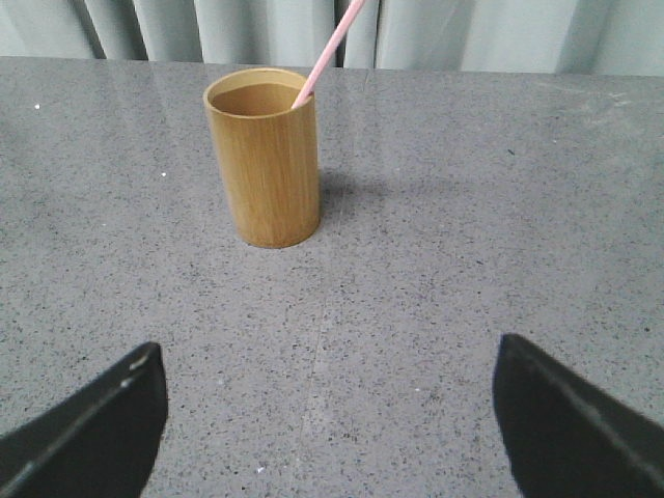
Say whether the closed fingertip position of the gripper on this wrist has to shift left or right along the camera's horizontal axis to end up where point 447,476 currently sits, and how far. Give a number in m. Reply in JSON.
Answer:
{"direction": "right", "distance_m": 0.066}

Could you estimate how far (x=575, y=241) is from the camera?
439mm

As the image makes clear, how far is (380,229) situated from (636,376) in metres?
0.218

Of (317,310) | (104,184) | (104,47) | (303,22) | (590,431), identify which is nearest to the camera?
(590,431)

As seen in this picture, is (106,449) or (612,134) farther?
(612,134)

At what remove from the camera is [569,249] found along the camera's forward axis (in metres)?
0.432

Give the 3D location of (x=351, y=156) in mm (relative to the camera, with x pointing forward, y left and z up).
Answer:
(544, -24, 86)

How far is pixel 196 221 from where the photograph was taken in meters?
0.469

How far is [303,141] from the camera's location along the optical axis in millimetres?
379

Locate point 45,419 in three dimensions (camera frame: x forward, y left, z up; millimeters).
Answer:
(81, 45, -29)

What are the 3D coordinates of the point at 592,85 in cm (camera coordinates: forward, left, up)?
(64.3, -33.0, 18.9)

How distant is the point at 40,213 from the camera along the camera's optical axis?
1.584ft

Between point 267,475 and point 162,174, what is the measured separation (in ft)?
1.089

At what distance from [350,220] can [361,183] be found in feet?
0.193

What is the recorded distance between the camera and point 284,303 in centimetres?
39.5

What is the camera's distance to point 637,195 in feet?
1.583

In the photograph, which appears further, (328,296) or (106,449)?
(328,296)

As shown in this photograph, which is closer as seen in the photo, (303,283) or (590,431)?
(590,431)

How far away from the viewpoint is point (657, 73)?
0.675 metres

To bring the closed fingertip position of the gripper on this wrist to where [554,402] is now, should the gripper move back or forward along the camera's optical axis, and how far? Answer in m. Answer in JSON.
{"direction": "back", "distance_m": 0.028}

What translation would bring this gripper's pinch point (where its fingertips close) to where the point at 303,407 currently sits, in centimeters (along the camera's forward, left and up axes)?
(21.5, 1.9, -7.8)

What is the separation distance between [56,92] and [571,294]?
2.097 ft

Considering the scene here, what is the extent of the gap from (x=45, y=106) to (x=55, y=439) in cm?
66.9

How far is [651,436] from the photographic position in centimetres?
7.4

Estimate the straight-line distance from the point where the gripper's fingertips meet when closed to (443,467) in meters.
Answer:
0.222

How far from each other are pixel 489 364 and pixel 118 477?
11.95 inches

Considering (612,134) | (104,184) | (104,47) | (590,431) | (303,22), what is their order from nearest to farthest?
(590,431) < (104,184) < (612,134) < (303,22) < (104,47)
